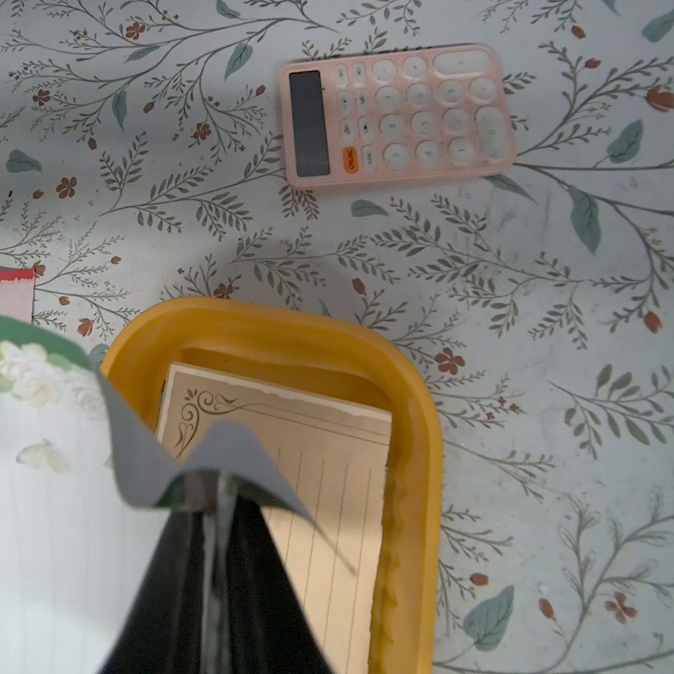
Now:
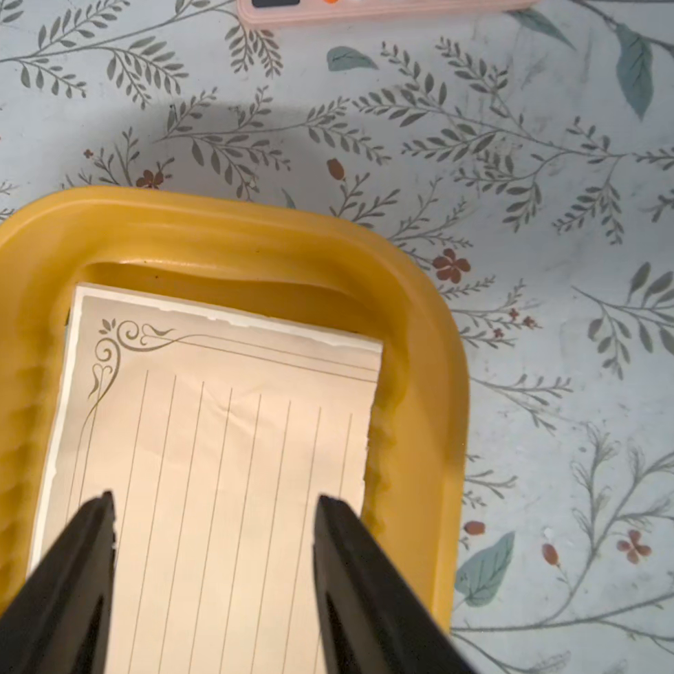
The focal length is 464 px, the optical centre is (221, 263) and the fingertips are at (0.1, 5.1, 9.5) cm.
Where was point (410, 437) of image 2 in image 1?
[414, 489]
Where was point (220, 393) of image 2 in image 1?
[271, 449]
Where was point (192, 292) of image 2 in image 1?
[252, 372]
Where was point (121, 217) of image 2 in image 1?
[204, 317]
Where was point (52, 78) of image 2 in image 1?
[158, 219]
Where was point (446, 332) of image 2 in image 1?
[430, 406]
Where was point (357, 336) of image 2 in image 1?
[373, 409]
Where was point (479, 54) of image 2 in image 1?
[463, 206]
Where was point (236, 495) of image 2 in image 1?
[283, 529]
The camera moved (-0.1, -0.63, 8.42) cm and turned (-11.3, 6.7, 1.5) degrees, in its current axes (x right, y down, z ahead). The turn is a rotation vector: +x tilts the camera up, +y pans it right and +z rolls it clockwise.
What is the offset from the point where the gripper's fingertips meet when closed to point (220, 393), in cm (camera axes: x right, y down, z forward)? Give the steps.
In image 1: (271, 449)
Lens distortion: small, but non-square pixels can throw off triangulation
Depth by eye ~ 19.4 cm
Right of the camera ~ -0.1 cm
Down from the camera ~ 5.1 cm
Offset = (right, down, depth) - fingertips = (-0.1, 5.1, 19.4) - (0.1, 5.1, 9.5) = (-0.2, 0.0, 9.9) cm
Would closing now pinch that exact spot? no
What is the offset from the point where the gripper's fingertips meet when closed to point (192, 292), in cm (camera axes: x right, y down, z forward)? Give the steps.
In image 1: (252, 372)
Lens distortion: small, but non-square pixels can throw off triangulation
Depth by eye ~ 20.3 cm
Right of the camera = (x - centre x) * depth / focal length = (192 - 221) * 20.3 / 464 = -1.3 cm
Down from the camera = (y - centre y) * depth / focal length = (292 - 263) * 20.3 / 464 = 1.3 cm
Offset = (right, down, depth) - fingertips = (-1.3, 1.3, 20.3) - (0.1, 5.1, 9.5) = (-1.4, -3.8, 10.8) cm
Would closing now pinch that exact spot? no
